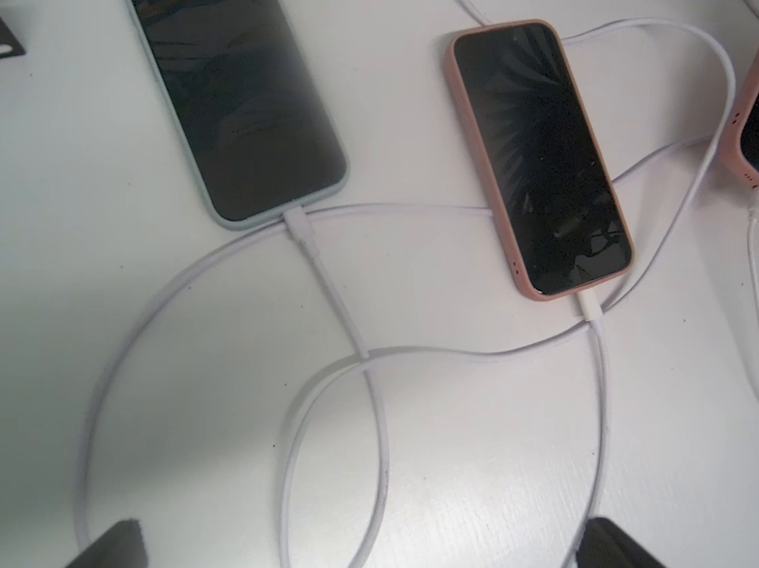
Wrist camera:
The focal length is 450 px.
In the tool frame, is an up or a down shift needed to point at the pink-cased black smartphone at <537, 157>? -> It's up in the gripper's frame.
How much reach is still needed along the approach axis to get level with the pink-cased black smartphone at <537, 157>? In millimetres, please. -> 193 millimetres ahead.
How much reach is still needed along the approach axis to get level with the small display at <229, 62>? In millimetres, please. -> 187 millimetres ahead.
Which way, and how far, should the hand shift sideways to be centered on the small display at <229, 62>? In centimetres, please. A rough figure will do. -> I'd say 7 centimetres to the left.
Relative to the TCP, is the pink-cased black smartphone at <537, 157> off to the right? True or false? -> true
